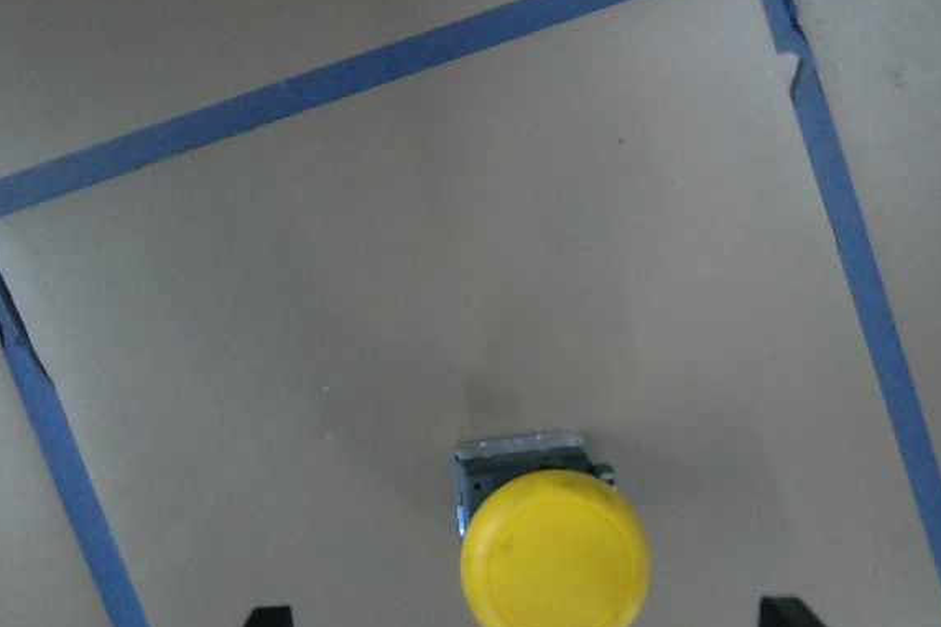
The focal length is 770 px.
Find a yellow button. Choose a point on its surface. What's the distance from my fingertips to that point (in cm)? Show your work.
Where the fingertips would meet: pixel (520, 623), depth ≈ 16.0 cm
Yellow button: pixel (553, 553), depth ≈ 15.2 cm
Ahead = object depth - fingertip depth = 15.2 - 16.0 = -0.8 cm
Right of the fingertips ≈ 0.6 cm
Down from the fingertips ≈ -1.7 cm
Straight-line distance = sqrt(ahead^2 + right^2 + down^2) = sqrt((-0.8)^2 + 0.6^2 + (-1.7)^2) = 2.0 cm
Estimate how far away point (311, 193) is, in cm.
22.2
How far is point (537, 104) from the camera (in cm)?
22.4
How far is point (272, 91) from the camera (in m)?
0.220
